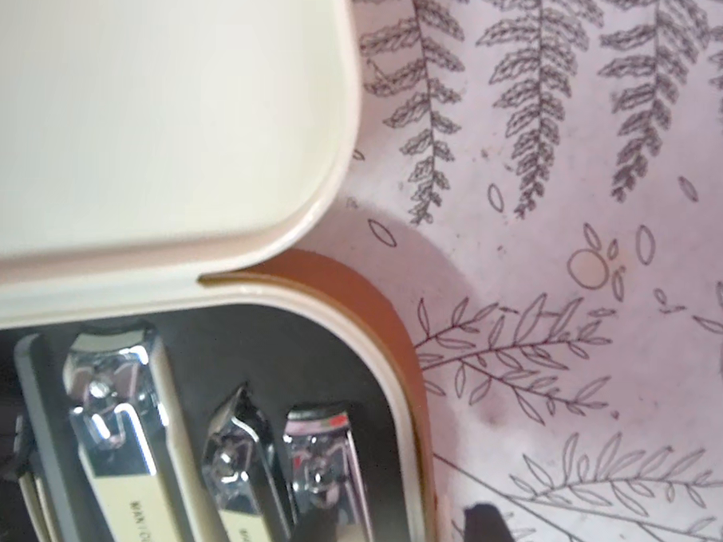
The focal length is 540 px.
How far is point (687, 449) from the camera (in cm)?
11.2
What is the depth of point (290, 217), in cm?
8.8
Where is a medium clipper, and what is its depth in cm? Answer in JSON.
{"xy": [126, 415], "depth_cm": 9.1}
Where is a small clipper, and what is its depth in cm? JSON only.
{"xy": [318, 432], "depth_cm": 9.2}
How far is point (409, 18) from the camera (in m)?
0.097
